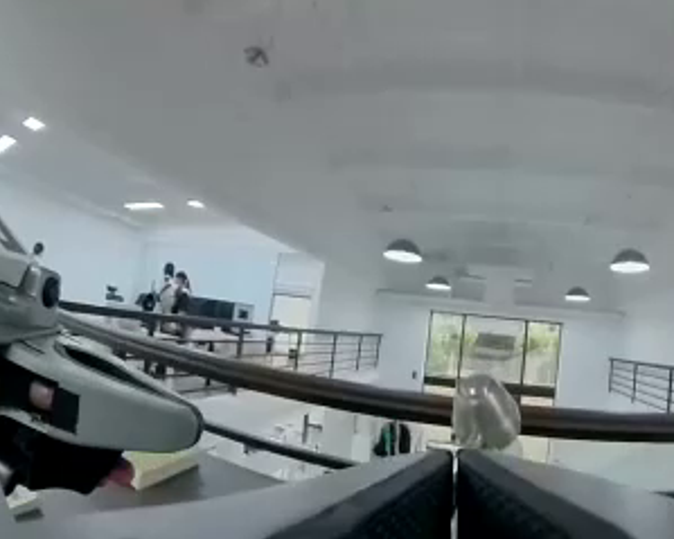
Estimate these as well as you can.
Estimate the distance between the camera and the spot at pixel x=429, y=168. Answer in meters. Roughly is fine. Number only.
4.8

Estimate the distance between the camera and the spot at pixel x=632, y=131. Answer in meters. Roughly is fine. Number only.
2.7

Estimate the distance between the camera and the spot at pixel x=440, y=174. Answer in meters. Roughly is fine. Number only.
4.9

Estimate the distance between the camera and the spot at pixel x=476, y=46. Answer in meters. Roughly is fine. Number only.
2.6

